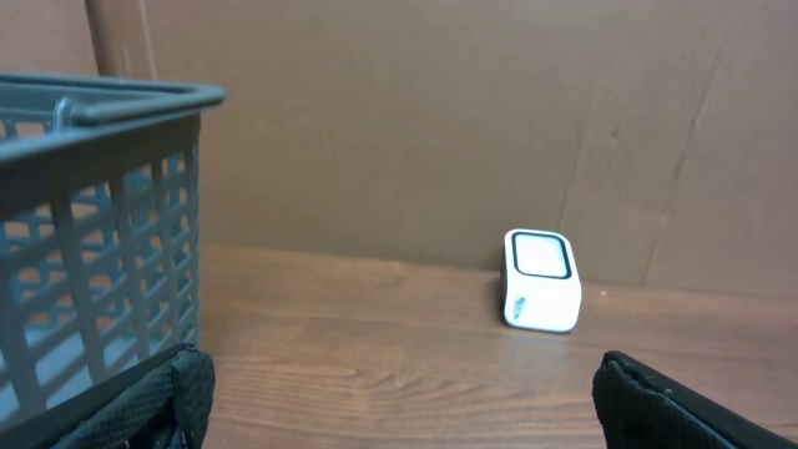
Q: Tell me how far the end effector's fingertips are from the grey slotted basket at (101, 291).
[a] 418 mm
[b] 208 mm
A: [b]
